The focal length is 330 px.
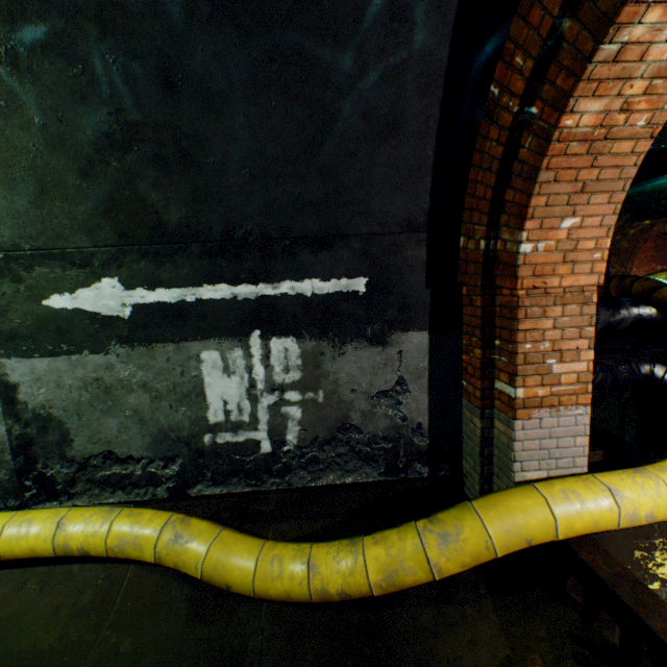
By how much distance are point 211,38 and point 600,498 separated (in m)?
4.22

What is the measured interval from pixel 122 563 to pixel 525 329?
162 inches

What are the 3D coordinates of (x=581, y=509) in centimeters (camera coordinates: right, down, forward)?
(184, 131, 248)

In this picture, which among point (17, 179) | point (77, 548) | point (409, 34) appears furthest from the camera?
point (77, 548)

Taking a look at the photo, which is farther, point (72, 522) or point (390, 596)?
point (72, 522)

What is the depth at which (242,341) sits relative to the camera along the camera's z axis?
3.24m

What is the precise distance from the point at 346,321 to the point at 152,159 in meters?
2.09

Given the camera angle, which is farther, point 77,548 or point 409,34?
point 77,548

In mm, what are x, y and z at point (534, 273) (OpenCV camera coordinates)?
(1549, -463, 2574)

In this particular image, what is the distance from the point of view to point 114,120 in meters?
2.44

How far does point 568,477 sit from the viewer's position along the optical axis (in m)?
2.68

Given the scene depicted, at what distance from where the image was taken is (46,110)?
237 centimetres

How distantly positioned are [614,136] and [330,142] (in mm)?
1909

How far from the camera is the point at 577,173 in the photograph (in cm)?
228

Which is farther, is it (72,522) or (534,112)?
(72,522)

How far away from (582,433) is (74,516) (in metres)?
4.55

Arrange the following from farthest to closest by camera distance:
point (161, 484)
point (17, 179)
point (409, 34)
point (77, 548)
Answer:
point (161, 484)
point (77, 548)
point (17, 179)
point (409, 34)

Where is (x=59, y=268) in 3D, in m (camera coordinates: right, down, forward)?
(-2.45, -0.58, 2.99)

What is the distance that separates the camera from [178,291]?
10.2ft

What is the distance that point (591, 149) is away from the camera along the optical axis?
2188 mm

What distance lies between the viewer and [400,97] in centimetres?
247

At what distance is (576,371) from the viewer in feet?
9.02

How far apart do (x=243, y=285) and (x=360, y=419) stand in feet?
5.82
